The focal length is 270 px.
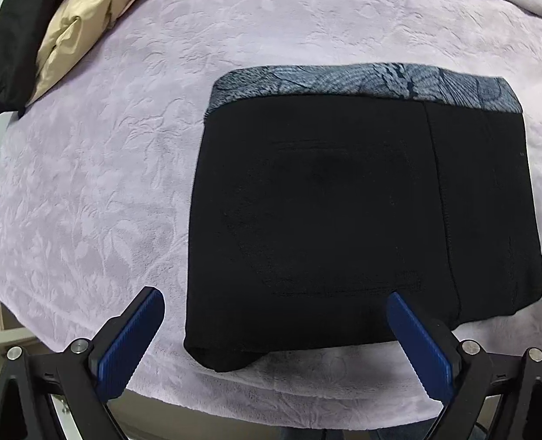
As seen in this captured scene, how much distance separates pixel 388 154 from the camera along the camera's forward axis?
0.155 m

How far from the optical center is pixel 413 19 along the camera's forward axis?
0.219 m

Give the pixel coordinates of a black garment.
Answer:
(14, 24)

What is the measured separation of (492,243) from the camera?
13.2cm

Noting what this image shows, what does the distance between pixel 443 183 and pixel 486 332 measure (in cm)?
14.7

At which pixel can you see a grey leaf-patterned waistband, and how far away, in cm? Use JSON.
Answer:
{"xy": [358, 82], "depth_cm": 16.0}

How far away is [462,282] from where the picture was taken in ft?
0.436

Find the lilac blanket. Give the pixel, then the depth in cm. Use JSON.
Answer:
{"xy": [97, 175], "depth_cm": 24.6}

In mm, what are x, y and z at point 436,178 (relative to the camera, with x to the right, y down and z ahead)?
(107, -26, 148)

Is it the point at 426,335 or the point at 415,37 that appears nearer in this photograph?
the point at 426,335

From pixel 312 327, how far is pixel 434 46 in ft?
1.012

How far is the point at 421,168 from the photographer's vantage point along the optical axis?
151mm

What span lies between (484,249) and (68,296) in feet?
1.290

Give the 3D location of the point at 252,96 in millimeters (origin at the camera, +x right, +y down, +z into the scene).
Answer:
(-13, -85, 171)

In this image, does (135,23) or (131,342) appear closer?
(131,342)

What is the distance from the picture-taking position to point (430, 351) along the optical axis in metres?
0.067

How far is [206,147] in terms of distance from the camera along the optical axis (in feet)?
0.580

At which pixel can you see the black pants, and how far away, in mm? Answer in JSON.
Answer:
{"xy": [358, 211], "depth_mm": 153}

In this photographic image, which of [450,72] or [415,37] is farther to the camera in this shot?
[415,37]

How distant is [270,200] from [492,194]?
6.07 inches

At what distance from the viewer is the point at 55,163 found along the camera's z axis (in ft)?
0.859
